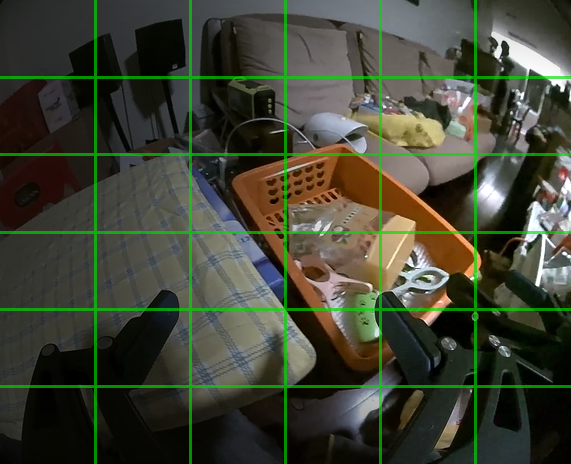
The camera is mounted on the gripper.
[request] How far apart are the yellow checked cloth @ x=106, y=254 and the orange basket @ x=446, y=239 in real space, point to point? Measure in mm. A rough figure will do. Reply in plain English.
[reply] My estimate is 452 mm.
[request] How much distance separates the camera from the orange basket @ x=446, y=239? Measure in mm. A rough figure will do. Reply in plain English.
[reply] 285 mm or so.
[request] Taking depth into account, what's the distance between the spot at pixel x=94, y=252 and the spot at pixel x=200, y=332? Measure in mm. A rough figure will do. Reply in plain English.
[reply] Looks like 185 mm.
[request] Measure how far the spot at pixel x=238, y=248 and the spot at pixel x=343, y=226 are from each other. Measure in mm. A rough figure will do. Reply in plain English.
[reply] roughly 136 mm
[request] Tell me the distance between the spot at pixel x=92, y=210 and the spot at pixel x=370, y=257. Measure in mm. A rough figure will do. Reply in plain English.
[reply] The distance is about 395 mm.
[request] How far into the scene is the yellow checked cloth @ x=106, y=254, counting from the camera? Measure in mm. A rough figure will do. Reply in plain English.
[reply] Around 221 mm.
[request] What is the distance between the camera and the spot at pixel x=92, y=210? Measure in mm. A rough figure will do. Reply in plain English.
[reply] Approximately 272 mm.
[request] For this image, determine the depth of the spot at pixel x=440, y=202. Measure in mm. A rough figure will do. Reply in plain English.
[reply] About 1211 mm.
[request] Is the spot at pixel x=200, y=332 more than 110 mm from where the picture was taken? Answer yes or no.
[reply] yes
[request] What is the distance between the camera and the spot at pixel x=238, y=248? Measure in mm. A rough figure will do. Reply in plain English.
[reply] Depth: 239 mm.
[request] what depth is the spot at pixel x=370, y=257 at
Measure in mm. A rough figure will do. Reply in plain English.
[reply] It's about 249 mm away.
